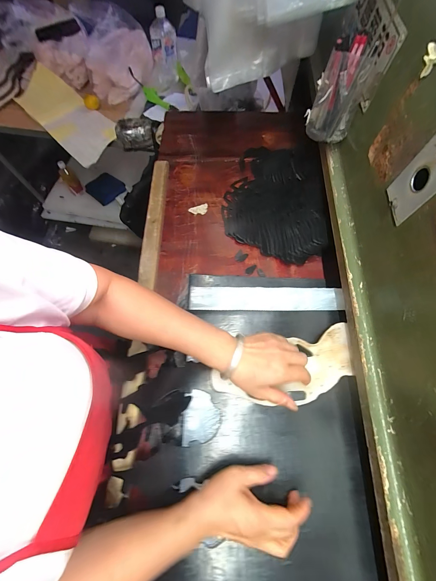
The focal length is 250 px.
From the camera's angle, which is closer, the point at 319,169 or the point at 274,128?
the point at 319,169

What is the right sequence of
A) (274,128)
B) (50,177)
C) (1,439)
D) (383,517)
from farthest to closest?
(50,177) > (274,128) > (383,517) > (1,439)

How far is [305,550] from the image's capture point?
328mm

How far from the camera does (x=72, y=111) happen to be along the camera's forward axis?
930 millimetres

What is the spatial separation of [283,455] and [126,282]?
0.34 meters

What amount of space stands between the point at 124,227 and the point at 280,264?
1024mm

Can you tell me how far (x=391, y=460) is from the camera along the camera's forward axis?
31.3 centimetres

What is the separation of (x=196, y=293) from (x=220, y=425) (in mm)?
216

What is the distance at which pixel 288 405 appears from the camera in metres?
0.34

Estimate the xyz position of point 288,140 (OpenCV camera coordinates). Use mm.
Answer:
(187, -399, 666)

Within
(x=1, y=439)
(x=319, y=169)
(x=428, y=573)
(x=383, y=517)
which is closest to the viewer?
(x=1, y=439)

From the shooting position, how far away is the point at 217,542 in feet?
1.08

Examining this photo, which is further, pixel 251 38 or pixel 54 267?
pixel 251 38

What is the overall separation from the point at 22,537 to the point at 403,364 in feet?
1.34

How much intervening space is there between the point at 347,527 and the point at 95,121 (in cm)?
124.3

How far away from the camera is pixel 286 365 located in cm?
33.0

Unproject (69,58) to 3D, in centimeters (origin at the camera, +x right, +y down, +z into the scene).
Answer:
(-51.6, -80.9, 87.5)

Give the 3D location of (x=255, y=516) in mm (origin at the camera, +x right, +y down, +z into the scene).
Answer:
(43, 261, 290)

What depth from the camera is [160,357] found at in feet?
1.53

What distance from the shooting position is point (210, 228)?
568 millimetres

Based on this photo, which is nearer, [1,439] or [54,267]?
[1,439]

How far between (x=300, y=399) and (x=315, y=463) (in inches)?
3.62

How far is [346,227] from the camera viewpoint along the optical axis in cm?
43.3
